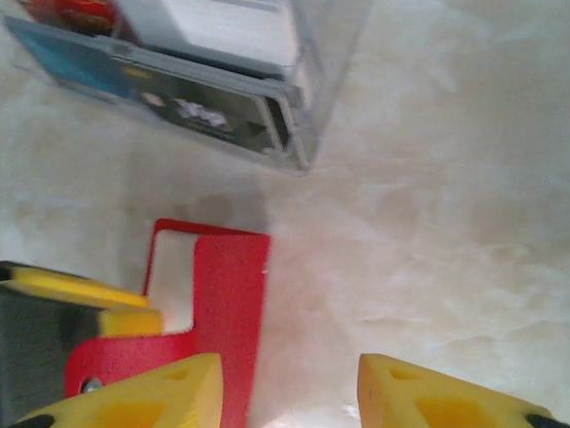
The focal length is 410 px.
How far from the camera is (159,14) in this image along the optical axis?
173mm

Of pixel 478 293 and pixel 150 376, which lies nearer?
pixel 150 376

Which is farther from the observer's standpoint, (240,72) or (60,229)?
(60,229)

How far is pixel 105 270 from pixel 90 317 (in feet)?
0.385

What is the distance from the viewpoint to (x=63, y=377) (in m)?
0.140

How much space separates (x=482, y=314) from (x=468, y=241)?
33 millimetres

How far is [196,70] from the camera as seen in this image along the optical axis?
0.176 metres

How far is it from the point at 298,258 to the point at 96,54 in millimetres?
145

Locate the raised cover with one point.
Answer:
[228,299]

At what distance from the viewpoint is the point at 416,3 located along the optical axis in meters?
0.198

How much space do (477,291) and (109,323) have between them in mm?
154

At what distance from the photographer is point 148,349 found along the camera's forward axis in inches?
5.18

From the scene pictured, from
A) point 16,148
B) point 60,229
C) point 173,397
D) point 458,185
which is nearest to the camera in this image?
point 173,397

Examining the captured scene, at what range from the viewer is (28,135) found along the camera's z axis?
0.289m

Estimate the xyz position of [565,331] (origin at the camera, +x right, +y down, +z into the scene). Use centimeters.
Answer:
(11.7, 4.9, 16.5)

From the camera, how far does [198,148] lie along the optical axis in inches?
9.31

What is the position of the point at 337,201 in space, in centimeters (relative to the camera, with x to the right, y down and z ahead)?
(2.7, -0.6, 20.5)

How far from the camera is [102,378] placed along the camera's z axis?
0.423 feet
